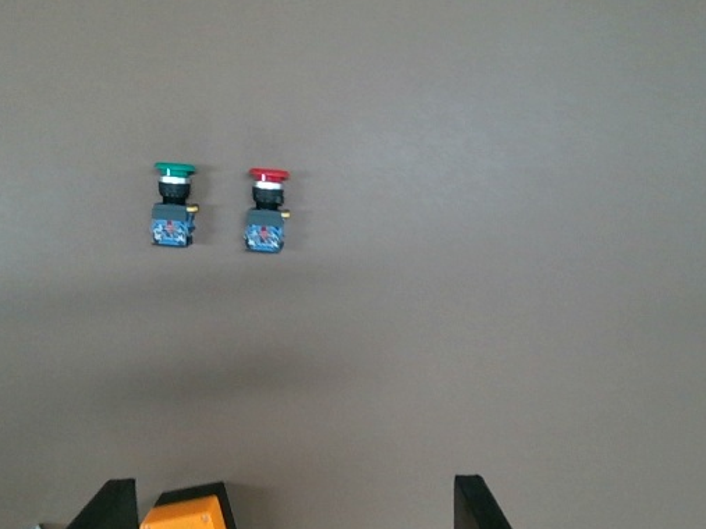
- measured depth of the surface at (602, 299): 54.4 centimetres
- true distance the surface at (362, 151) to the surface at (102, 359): 34.2 centimetres
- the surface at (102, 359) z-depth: 54.7 centimetres
